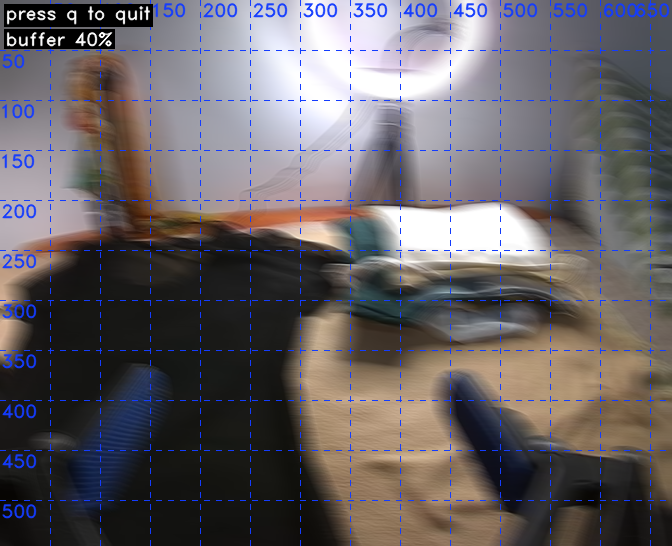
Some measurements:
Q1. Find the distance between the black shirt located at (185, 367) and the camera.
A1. 28.7 centimetres.

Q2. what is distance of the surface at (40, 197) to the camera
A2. 48.4 centimetres.

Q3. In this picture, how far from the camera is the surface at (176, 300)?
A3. 36.6 centimetres.

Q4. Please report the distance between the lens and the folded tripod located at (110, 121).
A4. 41.2 centimetres.

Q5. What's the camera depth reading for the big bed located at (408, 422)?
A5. 26.0 centimetres.

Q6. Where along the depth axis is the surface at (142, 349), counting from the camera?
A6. 29.9 centimetres.

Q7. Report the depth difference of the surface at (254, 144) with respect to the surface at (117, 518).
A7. 37.3 centimetres.

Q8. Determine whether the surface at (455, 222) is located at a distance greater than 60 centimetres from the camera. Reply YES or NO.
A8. NO.

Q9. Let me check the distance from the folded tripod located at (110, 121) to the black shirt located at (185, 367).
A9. 40.8 centimetres.

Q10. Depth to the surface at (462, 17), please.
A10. 34.7 centimetres.

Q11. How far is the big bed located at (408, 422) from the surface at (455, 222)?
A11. 26.7 centimetres.

